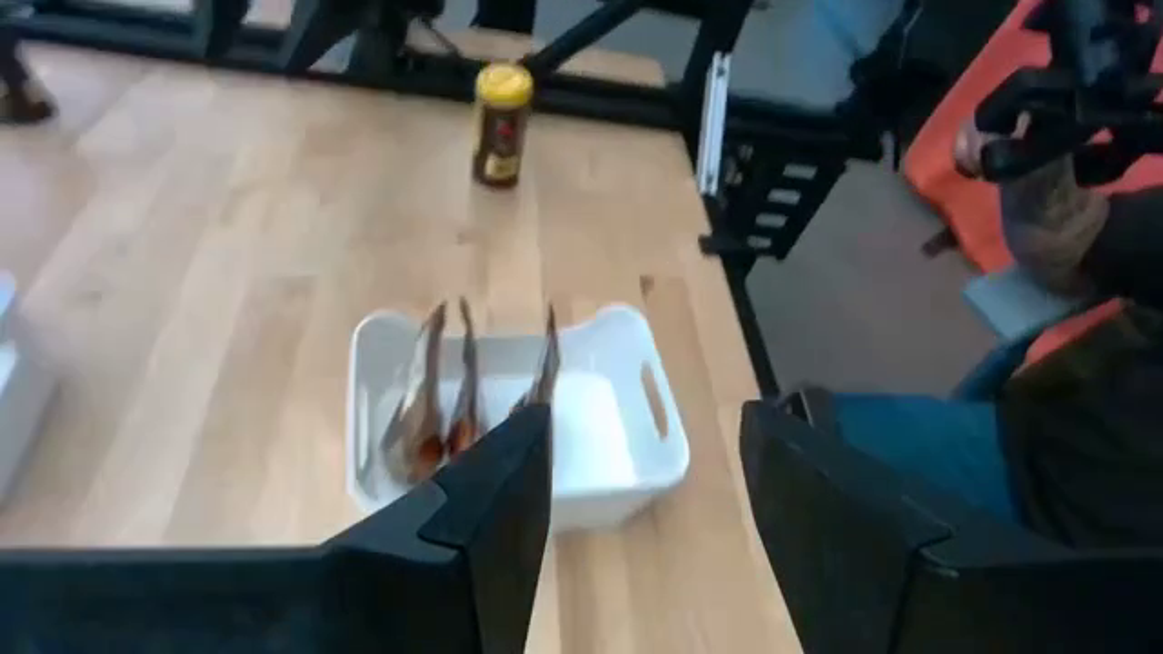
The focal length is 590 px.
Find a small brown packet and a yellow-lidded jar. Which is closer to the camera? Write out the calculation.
Small brown packet: at (413, 455), depth ≈ 34.0 cm
Yellow-lidded jar: at (502, 80), depth ≈ 51.8 cm
Compare the depths: 34.0 < 51.8
Closer: small brown packet
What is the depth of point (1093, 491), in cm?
53.7
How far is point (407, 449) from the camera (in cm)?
33.4
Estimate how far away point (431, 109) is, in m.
0.65
